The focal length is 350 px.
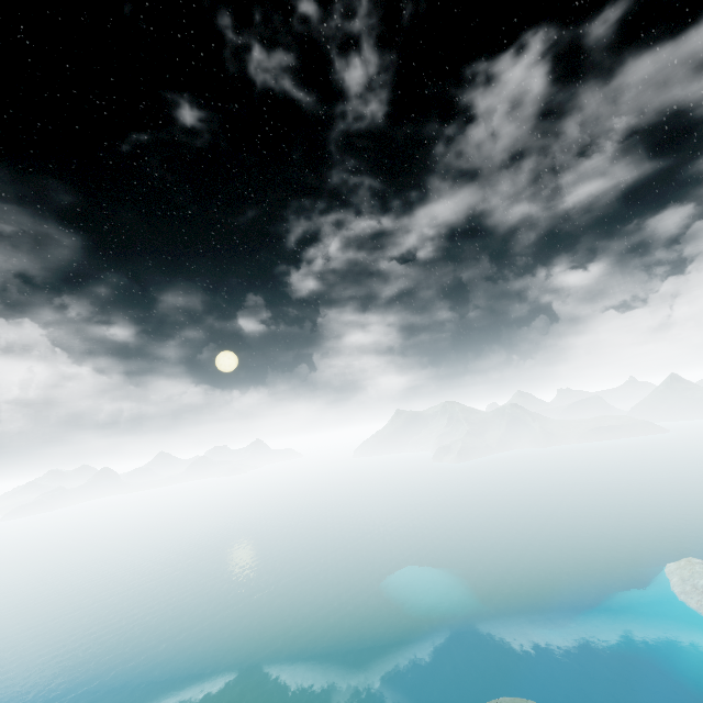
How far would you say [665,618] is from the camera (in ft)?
189

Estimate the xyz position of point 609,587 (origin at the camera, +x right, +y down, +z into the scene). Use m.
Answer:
(55.10, 50.40, 75.19)

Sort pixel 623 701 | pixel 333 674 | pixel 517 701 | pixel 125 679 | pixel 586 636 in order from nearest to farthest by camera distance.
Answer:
pixel 517 701, pixel 623 701, pixel 586 636, pixel 333 674, pixel 125 679

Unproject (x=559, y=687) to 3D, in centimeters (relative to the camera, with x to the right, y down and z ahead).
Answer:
(3220, 5191, 5438)

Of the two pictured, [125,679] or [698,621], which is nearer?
[698,621]

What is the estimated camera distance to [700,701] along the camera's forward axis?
45.6 metres

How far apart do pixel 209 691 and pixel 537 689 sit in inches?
2274

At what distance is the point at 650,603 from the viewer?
61.7m

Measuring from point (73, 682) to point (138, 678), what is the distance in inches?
741

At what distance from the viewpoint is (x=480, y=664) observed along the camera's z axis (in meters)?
63.8

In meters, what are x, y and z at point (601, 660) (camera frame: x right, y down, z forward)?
(39.70, 49.13, 55.84)

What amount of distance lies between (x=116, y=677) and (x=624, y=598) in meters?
104

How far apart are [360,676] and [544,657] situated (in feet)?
108

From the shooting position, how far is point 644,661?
53406mm

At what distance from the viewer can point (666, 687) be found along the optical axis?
48.9 meters

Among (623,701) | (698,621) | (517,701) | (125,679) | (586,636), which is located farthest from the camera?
(125,679)

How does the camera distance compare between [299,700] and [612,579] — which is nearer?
[299,700]

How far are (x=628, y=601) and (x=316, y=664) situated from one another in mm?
61229

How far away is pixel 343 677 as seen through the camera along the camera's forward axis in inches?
2628

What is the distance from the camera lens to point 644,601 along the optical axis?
62.8 metres

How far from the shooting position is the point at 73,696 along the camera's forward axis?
230ft

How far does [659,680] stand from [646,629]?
28.4 ft
